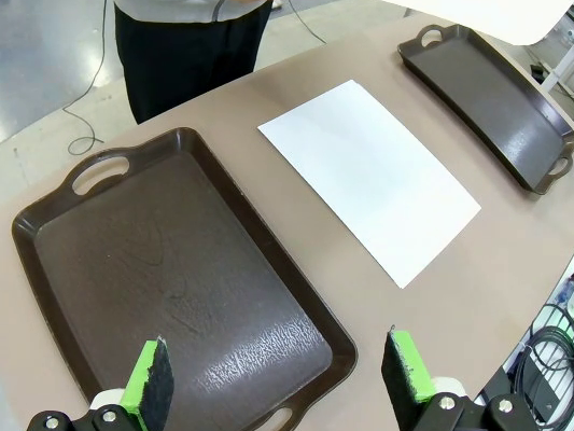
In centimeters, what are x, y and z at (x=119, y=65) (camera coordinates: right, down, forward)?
(-88.0, -81.0, 182.6)

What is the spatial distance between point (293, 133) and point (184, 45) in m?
0.26

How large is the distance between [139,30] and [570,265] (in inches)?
40.80

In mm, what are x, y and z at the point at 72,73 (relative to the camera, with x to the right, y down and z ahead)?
(-1133, -776, 1766)

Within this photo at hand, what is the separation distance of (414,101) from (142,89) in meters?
0.53

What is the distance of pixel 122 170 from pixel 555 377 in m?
0.90

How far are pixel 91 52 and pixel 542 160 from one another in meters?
2.15

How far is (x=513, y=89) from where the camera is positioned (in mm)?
752

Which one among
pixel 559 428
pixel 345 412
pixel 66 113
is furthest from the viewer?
pixel 66 113

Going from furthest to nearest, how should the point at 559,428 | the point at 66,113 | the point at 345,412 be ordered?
the point at 66,113, the point at 559,428, the point at 345,412

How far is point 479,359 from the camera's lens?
47.2 cm

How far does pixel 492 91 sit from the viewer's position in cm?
73.1

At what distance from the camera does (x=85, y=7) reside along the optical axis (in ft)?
6.72

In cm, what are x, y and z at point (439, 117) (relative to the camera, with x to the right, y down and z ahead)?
(28.1, -18.2, 66.4)

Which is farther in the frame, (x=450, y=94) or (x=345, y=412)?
(x=450, y=94)

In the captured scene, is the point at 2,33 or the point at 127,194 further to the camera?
the point at 2,33

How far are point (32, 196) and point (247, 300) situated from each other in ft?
1.10

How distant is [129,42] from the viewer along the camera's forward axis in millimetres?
622

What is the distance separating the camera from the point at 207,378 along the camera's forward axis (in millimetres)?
406

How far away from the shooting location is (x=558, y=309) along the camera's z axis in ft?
2.29

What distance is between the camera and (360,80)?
0.67 metres

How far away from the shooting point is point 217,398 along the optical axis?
15.69 inches
